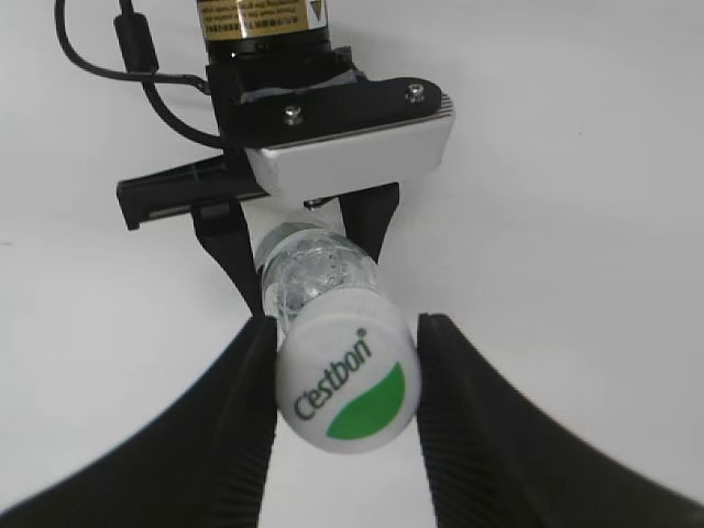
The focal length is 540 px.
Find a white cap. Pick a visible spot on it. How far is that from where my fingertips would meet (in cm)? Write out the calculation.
Where the fingertips would meet: pixel (349, 357), depth ≈ 12.1 cm
White cap: pixel (348, 369), depth ≈ 10.8 cm
Ahead = object depth − fingertip depth = 10.8 − 12.1 = -1.3 cm
Right of the fingertips ≈ 0.0 cm
Down from the fingertips ≈ 0.0 cm
Distance = √(ahead² + right² + down²) = √((-1.3)² + 0.0² + 0.0²) = 1.3 cm
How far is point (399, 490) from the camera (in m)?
0.385
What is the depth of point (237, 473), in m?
0.082
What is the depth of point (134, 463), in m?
0.068
